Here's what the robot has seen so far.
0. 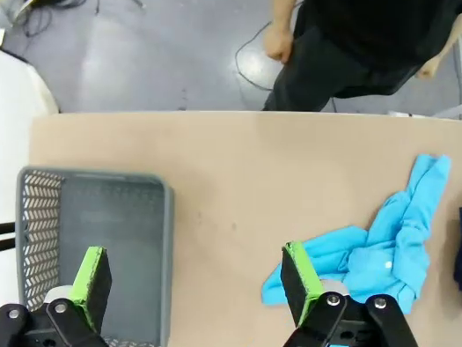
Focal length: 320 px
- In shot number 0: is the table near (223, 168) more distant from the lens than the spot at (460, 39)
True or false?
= false
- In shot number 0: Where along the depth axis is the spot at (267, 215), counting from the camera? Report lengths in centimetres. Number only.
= 51.7
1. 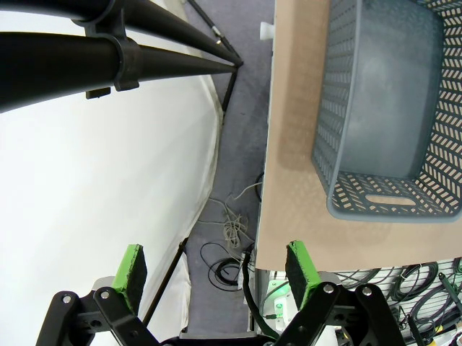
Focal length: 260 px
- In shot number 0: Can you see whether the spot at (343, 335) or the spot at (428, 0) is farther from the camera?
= spot at (428, 0)
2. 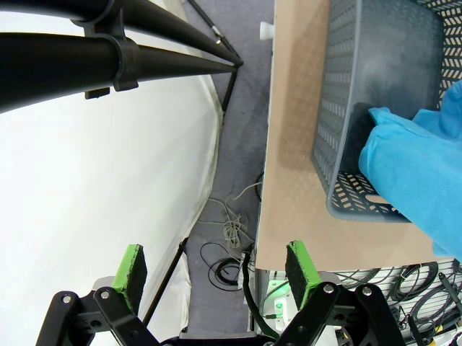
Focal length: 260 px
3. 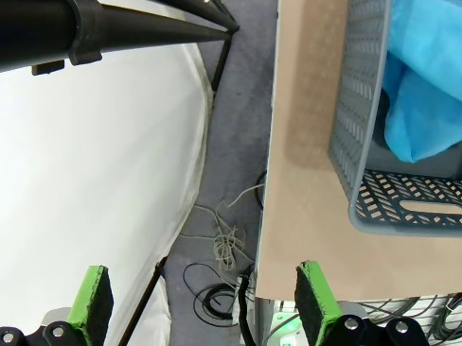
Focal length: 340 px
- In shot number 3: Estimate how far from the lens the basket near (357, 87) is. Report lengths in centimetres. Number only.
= 27.3
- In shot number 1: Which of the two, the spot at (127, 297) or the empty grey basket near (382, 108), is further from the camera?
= empty grey basket near (382, 108)
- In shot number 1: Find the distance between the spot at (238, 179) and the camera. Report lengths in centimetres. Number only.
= 134.7
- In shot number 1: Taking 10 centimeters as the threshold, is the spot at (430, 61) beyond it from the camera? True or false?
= true
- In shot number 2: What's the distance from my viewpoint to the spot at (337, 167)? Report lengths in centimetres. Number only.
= 24.1
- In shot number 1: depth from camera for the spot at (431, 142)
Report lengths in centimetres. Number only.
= 32.6
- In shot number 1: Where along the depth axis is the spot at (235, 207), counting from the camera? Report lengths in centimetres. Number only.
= 140.1
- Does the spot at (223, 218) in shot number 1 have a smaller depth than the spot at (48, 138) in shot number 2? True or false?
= false
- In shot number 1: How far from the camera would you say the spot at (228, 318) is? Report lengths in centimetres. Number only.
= 175.9
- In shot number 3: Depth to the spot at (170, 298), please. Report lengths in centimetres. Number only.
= 156.2
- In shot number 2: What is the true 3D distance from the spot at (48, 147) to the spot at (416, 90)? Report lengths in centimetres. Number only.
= 53.4
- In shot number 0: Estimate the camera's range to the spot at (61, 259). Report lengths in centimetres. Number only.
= 49.3
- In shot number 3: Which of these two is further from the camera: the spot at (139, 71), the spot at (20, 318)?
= spot at (139, 71)
